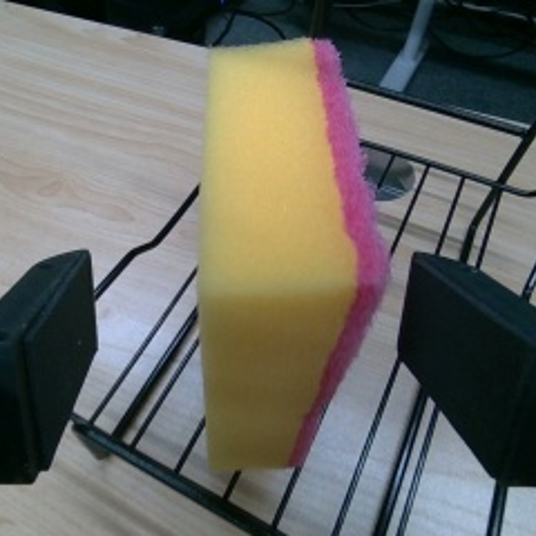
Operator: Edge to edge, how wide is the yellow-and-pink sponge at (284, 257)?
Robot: 1.2 in
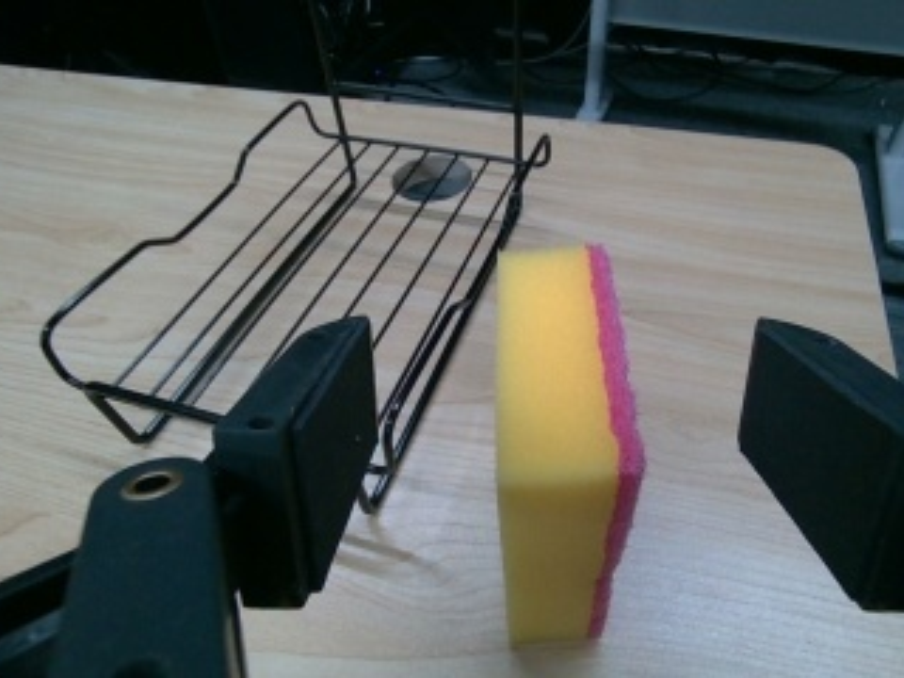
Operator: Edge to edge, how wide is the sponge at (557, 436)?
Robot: 1.1 in
